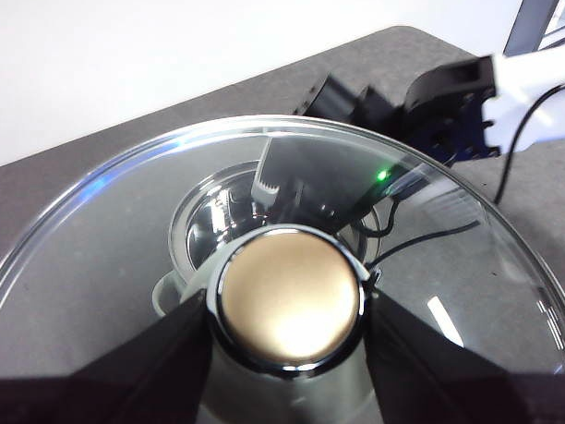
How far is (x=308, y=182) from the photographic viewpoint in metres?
0.203

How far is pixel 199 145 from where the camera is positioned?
189 mm

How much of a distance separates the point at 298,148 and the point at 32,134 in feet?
2.249

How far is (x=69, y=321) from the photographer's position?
0.589 feet

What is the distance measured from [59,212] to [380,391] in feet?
0.452

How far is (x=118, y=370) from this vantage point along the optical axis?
0.266 feet

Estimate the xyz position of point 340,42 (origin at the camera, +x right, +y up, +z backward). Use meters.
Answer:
(0.141, 0.414, -1.023)

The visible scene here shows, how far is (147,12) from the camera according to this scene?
70.9 cm

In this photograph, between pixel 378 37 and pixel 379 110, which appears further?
pixel 378 37

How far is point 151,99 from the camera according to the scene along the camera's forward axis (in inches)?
32.11

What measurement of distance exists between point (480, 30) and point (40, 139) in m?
1.243

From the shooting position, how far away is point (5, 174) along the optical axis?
73.6 centimetres

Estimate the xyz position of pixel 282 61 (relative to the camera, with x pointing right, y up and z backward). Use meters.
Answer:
(0.001, 0.341, -0.950)

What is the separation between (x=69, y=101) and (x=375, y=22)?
737 millimetres

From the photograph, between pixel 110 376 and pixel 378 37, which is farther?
pixel 378 37

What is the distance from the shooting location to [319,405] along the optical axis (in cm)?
11.3

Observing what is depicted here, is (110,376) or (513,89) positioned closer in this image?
(110,376)

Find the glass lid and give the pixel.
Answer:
[105, 257]
